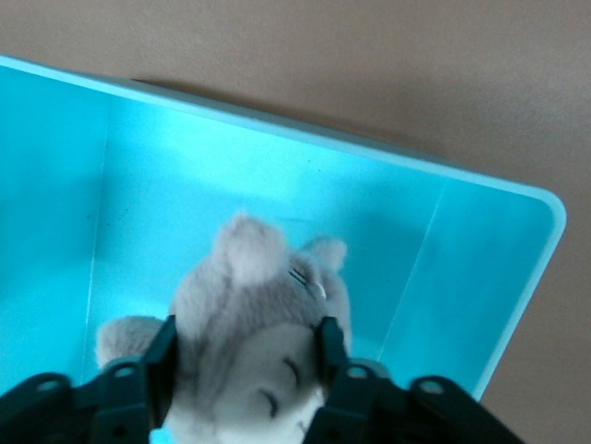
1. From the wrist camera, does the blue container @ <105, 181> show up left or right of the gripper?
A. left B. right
A.
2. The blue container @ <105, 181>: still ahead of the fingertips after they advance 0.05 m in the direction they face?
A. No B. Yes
B.
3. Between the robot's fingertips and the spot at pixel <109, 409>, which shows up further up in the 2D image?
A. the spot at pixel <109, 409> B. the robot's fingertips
B.
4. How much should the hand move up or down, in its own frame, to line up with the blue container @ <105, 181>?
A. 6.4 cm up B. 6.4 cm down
A.
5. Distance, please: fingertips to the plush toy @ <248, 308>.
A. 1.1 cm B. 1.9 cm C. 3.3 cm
C.
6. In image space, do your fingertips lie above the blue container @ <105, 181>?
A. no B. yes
A.
